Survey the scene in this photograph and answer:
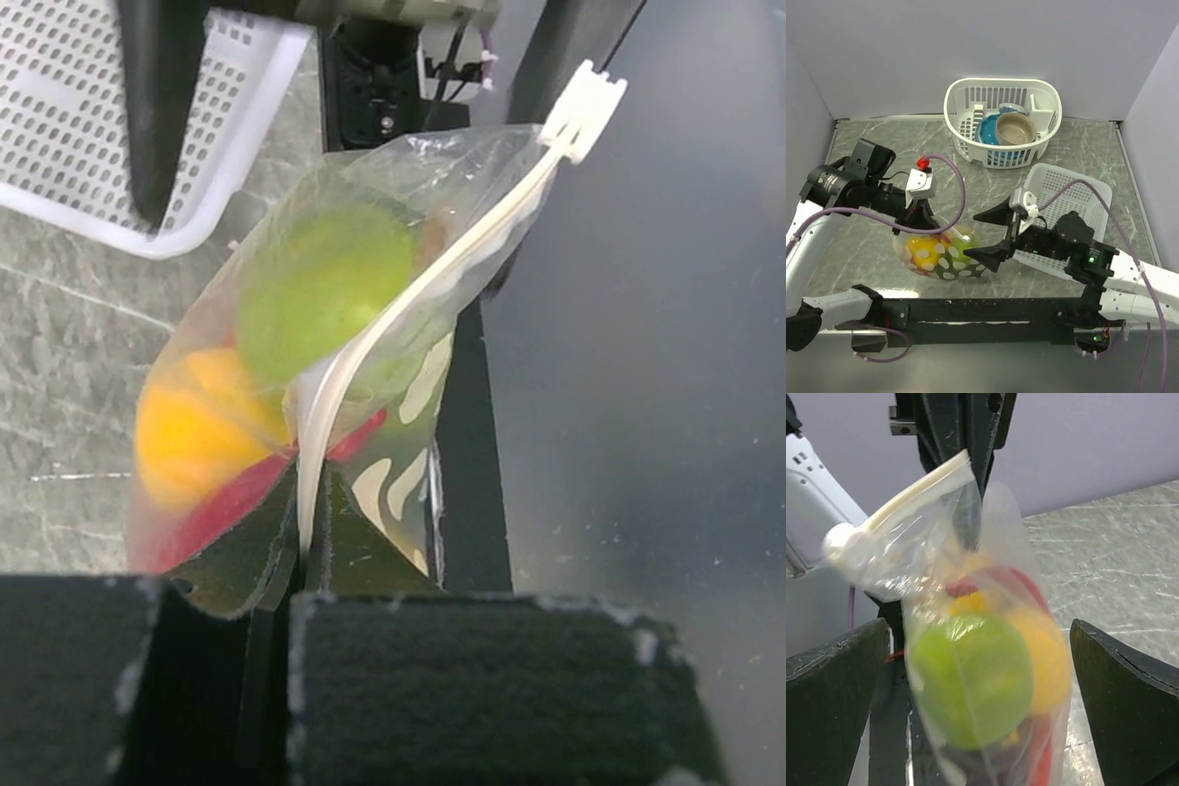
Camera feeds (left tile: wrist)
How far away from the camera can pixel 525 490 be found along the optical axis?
495mm

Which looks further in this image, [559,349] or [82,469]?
[559,349]

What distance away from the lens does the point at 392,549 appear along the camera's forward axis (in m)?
0.092

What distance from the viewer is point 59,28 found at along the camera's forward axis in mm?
479

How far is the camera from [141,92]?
14.4 centimetres

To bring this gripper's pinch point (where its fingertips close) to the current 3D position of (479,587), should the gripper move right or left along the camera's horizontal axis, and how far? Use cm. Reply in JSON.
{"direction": "right", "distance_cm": 7.9}

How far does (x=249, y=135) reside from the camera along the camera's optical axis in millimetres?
389

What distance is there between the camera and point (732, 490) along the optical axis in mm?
546

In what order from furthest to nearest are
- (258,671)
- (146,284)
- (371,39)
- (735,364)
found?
(735,364)
(371,39)
(146,284)
(258,671)

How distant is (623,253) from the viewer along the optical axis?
0.571m

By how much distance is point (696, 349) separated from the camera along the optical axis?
22.40 inches

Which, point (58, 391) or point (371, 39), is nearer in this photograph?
point (58, 391)

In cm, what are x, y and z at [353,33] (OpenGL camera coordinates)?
(-3.3, 29.2, -51.8)

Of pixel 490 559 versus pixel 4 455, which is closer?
pixel 4 455

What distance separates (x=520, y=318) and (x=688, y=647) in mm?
285

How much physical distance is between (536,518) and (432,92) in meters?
0.367

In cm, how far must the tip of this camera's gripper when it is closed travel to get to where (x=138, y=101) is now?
9.6

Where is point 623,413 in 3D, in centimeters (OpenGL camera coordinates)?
(18.6, -1.7, -53.4)

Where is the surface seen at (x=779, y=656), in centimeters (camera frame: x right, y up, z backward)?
(30.3, -20.7, -52.3)

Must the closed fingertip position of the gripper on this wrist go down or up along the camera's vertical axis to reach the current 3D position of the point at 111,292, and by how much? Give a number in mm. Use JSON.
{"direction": "up", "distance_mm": 92}

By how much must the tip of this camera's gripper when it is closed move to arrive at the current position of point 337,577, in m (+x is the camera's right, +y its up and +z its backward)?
(0.010, -0.005, 0.068)

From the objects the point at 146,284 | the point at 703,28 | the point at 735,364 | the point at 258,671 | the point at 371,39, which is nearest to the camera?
the point at 258,671

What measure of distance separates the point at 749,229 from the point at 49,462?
628 millimetres

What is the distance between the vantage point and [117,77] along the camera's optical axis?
0.482 m

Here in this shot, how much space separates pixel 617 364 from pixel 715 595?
0.197 meters

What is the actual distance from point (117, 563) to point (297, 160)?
0.334 meters

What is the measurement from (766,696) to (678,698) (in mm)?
595
